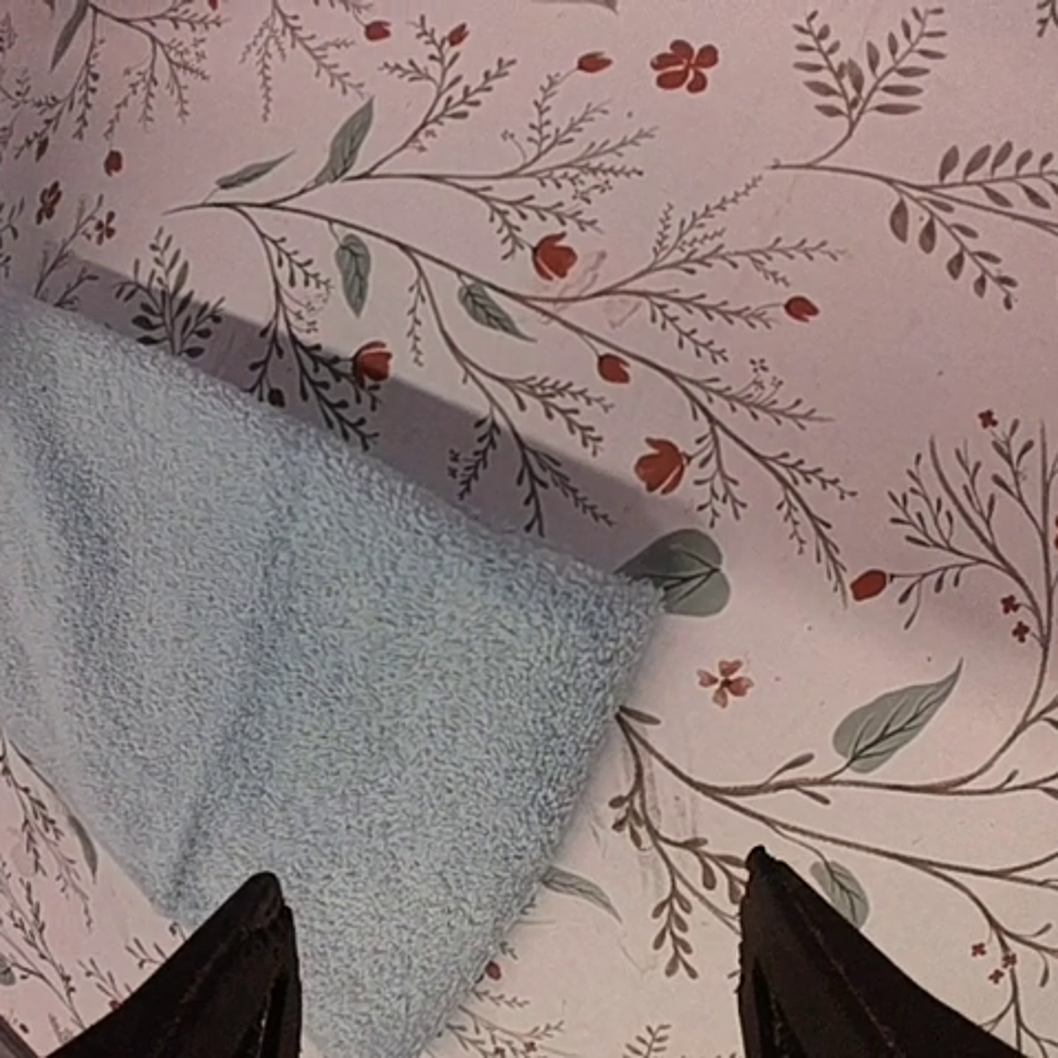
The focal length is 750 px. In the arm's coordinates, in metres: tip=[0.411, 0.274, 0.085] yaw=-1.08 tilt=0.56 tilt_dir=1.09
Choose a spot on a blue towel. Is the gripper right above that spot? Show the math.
Blue towel: at (263, 655)
Spot straight below the gripper: (627, 755)
Error right in the picture ≈ -0.089 m
Error up in the picture ≈ 0.023 m
Picture right, in the arm's axes = (cos(yaw), sin(yaw)) = (cos(-1.08), sin(-1.08)) = (0.471, -0.882)
Picture up, in the arm's axes = (-sin(yaw), cos(yaw)) = (0.882, 0.471)
Move = error right * picture right + error up * picture up = -0.089 * (0.471, -0.882) + 0.023 * (0.882, 0.471) = (-0.022, 0.089) m
New position = tip + move = (0.411, 0.274) + (-0.022, 0.089) = (0.389, 0.363) m
Distance to move = sqrt((-0.022)^2 + 0.089^2) = 0.092 m
Lined up (within 0.02 m)? 0.092 >= 0.02, so no
